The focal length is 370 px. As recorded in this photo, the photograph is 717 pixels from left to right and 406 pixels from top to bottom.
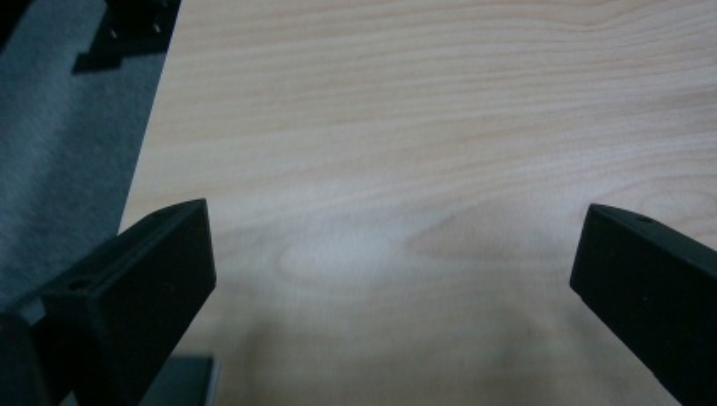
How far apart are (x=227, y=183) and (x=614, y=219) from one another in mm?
119

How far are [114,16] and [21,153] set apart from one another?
62.6 centimetres

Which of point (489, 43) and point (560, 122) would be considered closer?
point (560, 122)

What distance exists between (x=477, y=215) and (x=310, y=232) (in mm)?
56

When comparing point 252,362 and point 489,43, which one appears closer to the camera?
point 252,362

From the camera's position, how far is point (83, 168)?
996mm

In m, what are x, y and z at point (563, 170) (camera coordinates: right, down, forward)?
(0.072, -0.012, 0.128)

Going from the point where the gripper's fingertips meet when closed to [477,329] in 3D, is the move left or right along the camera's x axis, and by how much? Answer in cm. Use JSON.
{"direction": "right", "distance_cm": 2.4}

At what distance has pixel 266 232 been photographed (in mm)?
125

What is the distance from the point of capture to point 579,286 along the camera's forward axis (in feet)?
0.313

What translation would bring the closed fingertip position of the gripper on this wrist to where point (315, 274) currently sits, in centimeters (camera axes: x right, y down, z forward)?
(-2.3, 1.5, 0.3)

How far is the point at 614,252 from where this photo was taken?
0.252 ft

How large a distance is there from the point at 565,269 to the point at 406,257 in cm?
4.8

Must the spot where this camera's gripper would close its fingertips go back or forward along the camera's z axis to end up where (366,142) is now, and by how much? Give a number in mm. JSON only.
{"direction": "forward", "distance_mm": 27}

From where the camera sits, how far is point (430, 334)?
0.343 feet

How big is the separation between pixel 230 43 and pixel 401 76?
0.086 metres

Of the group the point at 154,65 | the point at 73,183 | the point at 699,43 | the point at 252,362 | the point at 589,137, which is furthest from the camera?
the point at 154,65

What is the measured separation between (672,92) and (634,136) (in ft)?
0.099

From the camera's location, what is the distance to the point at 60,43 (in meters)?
1.288

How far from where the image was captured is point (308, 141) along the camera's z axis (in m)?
0.143

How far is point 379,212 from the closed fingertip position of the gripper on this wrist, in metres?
0.013

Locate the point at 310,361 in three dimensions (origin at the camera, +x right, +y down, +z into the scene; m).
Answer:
(-0.014, 0.045, 0.104)

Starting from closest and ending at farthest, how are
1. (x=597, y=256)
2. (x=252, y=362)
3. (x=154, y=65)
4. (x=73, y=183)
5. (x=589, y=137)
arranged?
(x=597, y=256)
(x=252, y=362)
(x=589, y=137)
(x=73, y=183)
(x=154, y=65)

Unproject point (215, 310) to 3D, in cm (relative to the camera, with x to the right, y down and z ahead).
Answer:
(-4.4, 3.3, 11.3)

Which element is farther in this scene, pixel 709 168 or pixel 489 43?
pixel 489 43

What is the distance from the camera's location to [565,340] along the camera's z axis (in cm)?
10.1

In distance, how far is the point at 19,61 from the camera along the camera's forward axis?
4.113ft
